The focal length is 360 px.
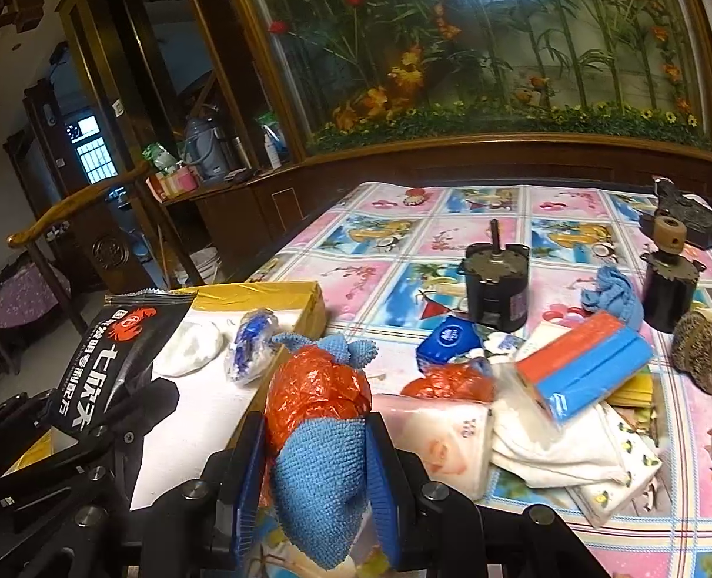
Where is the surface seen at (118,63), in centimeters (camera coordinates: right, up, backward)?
(-135.6, 144.0, -152.2)

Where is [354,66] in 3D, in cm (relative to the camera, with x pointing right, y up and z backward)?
(2.2, 90.9, -126.8)

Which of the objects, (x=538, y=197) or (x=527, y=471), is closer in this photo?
(x=527, y=471)

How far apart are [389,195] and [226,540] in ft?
2.22

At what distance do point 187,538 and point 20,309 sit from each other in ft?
12.24

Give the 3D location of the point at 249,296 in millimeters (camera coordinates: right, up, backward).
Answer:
(-120, -8, -395)

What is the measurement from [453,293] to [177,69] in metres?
2.46

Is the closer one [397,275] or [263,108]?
[397,275]

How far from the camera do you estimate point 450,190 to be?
2.171 feet

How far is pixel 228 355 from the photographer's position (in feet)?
1.04

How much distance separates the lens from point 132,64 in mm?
1629

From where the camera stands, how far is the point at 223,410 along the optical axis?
0.28m

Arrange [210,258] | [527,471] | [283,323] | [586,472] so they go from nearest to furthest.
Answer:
[586,472]
[527,471]
[283,323]
[210,258]

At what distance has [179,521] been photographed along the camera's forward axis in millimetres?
56

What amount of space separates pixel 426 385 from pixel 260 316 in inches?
7.08

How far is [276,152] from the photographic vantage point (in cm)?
157.8

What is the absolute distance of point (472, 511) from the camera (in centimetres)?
6.7

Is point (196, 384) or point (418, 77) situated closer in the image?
point (196, 384)

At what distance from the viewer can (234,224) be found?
5.544ft

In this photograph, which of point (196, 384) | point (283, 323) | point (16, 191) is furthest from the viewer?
point (16, 191)

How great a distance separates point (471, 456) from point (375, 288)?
0.26 m

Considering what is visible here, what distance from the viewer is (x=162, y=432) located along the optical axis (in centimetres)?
27.2

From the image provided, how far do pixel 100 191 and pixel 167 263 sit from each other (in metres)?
1.45
